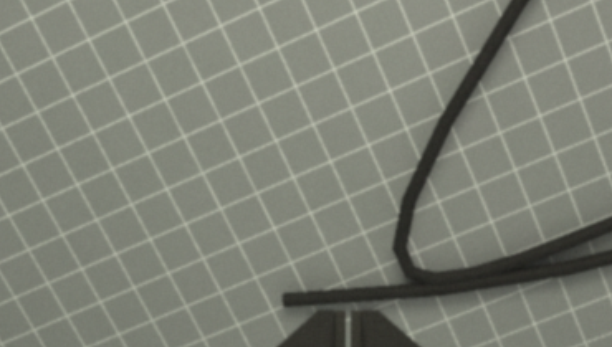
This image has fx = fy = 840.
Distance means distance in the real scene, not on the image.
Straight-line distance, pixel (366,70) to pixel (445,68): 34mm.
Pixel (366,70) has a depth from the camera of 363mm.
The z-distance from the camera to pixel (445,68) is 360mm.
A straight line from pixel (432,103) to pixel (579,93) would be 63mm long.
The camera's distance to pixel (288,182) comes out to 378mm.
